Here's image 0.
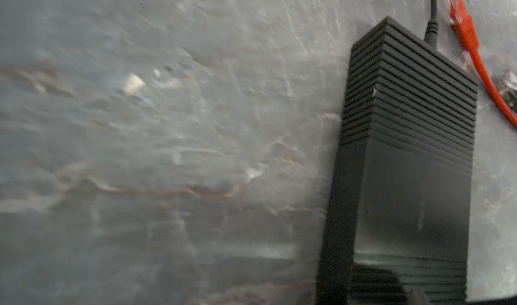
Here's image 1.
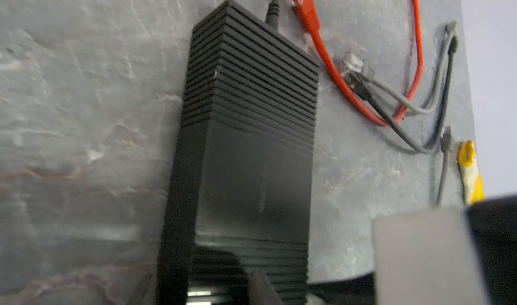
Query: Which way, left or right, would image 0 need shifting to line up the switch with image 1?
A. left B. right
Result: A
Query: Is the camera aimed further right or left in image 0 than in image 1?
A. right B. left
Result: B
